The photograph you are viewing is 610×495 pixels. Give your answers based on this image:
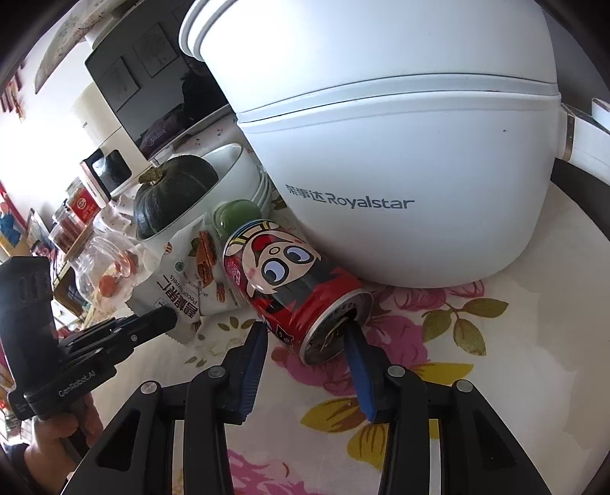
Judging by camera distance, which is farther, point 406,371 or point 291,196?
point 291,196

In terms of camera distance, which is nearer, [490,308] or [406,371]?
[406,371]

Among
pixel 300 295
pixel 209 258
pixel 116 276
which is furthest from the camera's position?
pixel 116 276

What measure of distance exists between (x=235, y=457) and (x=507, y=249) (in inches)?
7.85

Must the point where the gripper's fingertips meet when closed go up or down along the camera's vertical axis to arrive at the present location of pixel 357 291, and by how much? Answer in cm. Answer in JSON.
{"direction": "up", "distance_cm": 2.6}

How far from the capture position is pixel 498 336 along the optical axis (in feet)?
0.314

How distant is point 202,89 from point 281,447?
378mm

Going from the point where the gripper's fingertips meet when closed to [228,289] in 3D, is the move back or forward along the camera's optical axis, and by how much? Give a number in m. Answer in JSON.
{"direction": "forward", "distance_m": 0.041}

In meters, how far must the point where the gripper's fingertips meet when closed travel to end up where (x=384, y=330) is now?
0.044

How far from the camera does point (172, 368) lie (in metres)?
0.168

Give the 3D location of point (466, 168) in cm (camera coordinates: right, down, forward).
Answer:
(5.5, -3.5, 6.2)

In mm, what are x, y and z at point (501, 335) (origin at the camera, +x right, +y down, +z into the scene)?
(111, 38, 95)

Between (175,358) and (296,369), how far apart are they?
0.118m

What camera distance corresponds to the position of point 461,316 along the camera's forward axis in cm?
11.4

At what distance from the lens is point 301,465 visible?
93 millimetres

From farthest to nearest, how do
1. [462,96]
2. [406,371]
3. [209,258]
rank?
[209,258]
[406,371]
[462,96]

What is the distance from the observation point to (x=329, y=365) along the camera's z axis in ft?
0.421

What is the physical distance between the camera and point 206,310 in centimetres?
17.2

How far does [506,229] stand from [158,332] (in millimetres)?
227

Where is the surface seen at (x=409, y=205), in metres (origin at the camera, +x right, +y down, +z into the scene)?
(0.040, -0.024, 0.083)

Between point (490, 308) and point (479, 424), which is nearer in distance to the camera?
point (479, 424)

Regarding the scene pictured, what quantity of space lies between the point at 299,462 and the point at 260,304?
9.1 centimetres

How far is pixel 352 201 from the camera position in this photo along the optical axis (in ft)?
0.312

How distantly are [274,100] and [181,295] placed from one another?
150 millimetres

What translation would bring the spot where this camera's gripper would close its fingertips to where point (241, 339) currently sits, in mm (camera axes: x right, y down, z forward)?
(-49, 16, 34)

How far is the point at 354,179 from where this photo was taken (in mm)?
85

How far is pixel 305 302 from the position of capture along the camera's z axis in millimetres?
102
